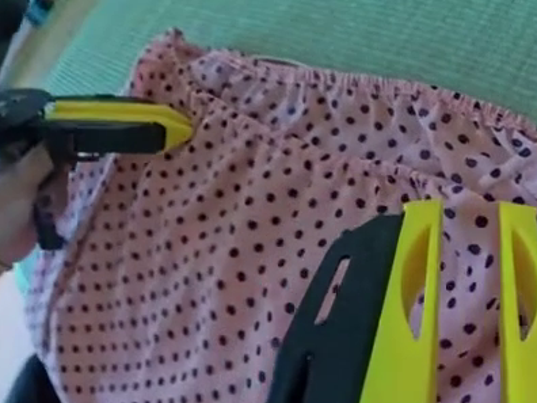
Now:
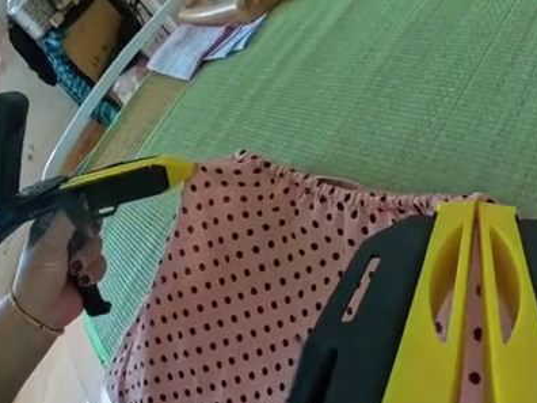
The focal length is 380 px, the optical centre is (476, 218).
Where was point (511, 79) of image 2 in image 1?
out of view
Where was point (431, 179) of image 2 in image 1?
[402, 63]
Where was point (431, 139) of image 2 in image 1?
[405, 18]
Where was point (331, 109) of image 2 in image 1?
out of view
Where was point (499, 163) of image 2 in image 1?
[488, 51]
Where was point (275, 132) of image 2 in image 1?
[218, 10]
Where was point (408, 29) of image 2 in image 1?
out of view
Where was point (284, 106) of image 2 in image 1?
out of view
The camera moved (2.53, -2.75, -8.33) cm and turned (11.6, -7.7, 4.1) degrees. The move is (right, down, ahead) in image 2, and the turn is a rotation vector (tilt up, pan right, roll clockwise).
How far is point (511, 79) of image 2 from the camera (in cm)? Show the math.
Match in image 1: out of view, so can't triangulate
Estimated depth ≈ 53.7 cm
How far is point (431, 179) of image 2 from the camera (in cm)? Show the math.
Match in image 1: (402, 63)
Lens distortion: too large to triangulate
Estimated depth ≈ 49.3 cm
